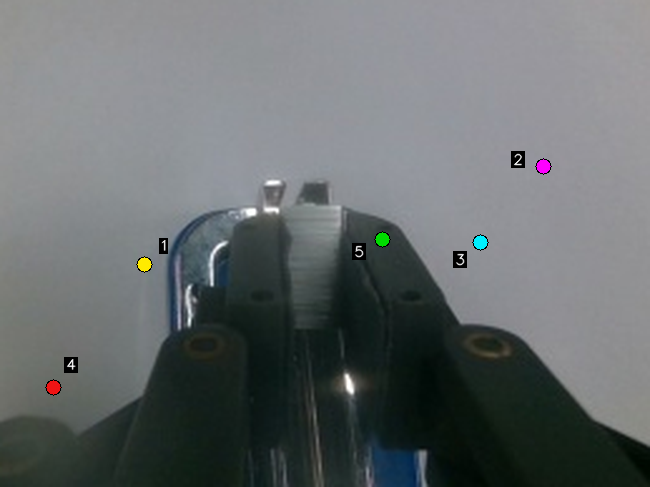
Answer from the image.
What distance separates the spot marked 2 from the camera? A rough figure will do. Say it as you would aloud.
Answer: Seventeen centimetres
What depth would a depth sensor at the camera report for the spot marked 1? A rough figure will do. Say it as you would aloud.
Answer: Fourteen centimetres
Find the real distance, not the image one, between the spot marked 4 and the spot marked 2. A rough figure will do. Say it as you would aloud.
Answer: Fifteen centimetres
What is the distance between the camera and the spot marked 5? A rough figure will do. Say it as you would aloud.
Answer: Nine centimetres
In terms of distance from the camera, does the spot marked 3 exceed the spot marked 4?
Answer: Yes
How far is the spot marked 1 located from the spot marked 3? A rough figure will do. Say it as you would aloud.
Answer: Ten centimetres
